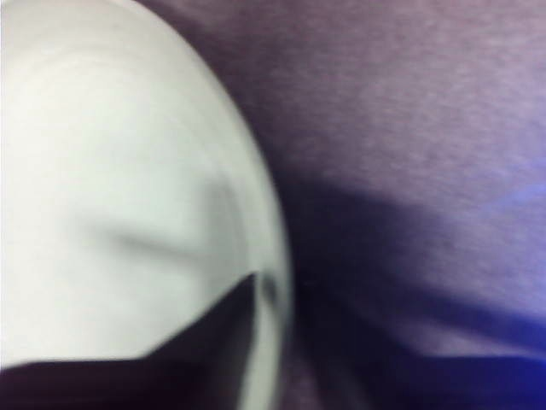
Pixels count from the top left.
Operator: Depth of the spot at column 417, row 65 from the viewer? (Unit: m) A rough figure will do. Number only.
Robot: 0.11
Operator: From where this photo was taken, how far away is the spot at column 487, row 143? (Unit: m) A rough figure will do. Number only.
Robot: 0.11
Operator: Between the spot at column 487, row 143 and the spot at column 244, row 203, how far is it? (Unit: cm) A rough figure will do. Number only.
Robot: 8
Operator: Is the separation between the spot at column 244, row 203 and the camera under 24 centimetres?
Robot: Yes.
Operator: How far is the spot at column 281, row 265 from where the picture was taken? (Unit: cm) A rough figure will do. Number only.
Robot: 13
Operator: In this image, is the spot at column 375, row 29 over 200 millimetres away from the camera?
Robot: No.
